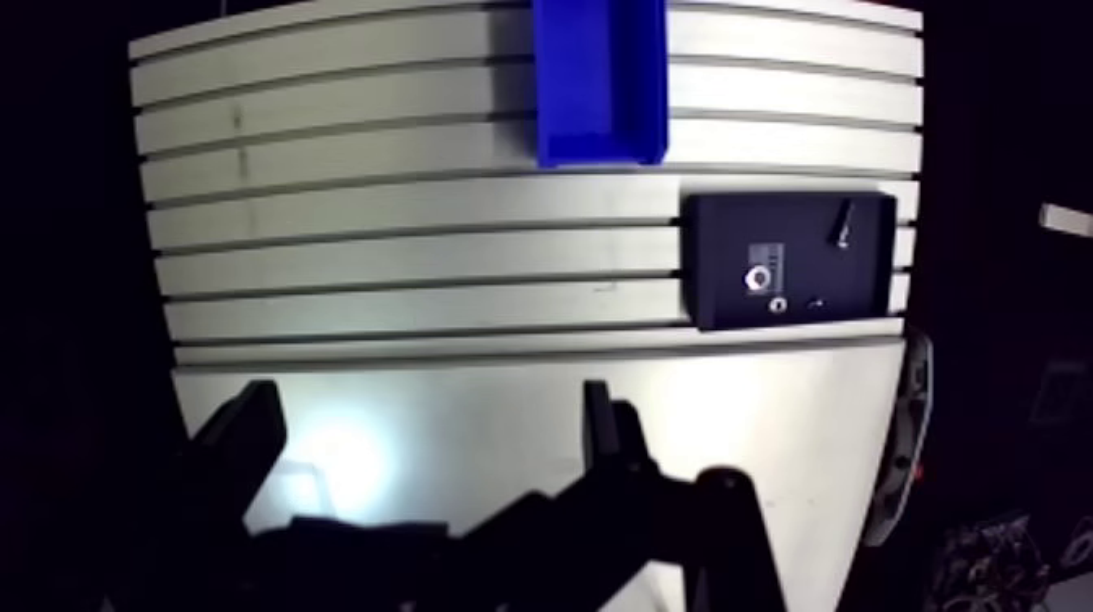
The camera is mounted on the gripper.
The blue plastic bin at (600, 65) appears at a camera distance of 0.509 metres.
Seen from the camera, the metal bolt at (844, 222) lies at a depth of 0.550 metres.
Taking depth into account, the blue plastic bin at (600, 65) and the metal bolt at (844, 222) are 0.277 metres apart.
